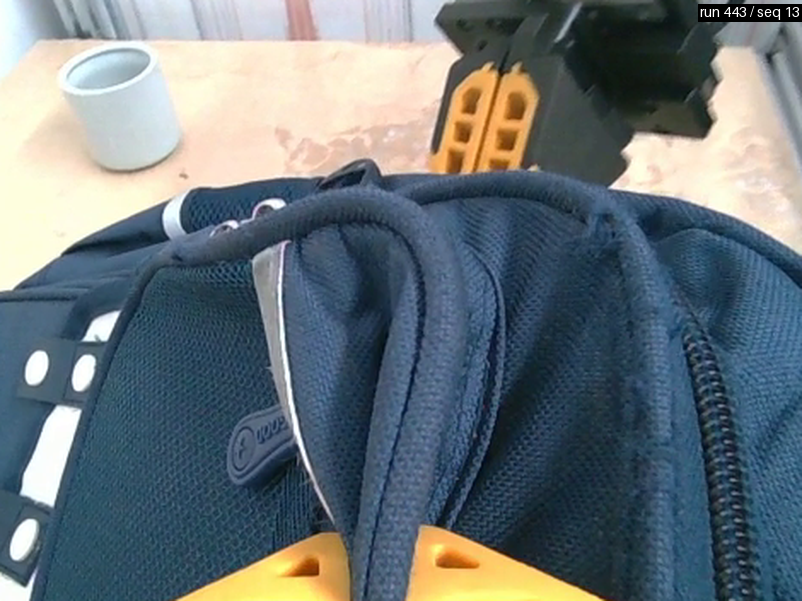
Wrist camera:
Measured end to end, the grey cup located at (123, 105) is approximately 10.0 centimetres.
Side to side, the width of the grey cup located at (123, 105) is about 7.0 centimetres.
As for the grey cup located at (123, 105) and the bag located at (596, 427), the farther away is the grey cup.
